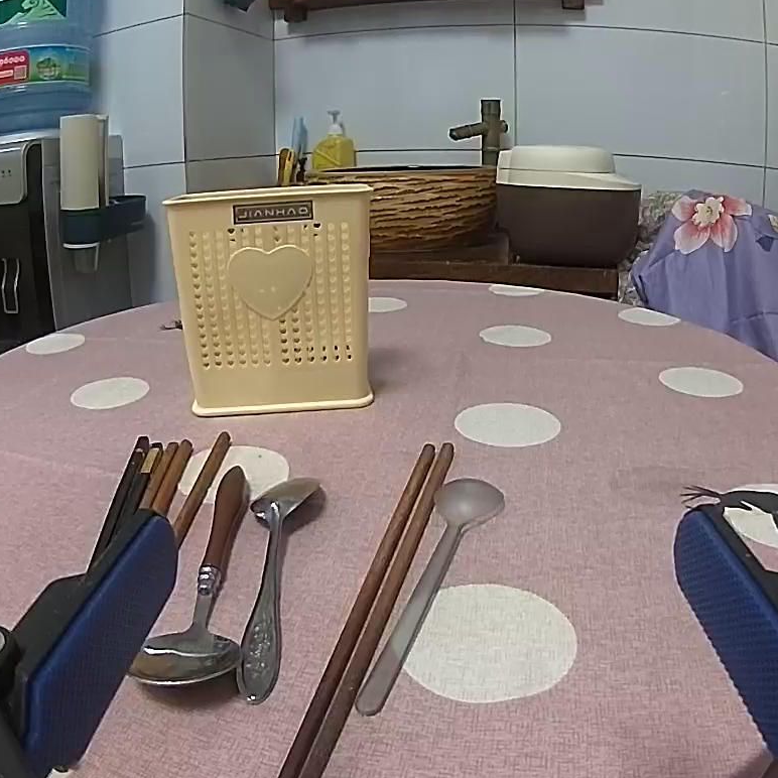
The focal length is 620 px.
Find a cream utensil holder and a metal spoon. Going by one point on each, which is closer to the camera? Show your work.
Cream utensil holder: pixel (269, 264), depth ≈ 40.4 cm
Metal spoon: pixel (258, 669), depth ≈ 20.2 cm
Compare the depths: 20.2 < 40.4
Closer to the camera: metal spoon
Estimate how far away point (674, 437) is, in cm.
38.6
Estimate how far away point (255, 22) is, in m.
1.297
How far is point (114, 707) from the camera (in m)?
0.175
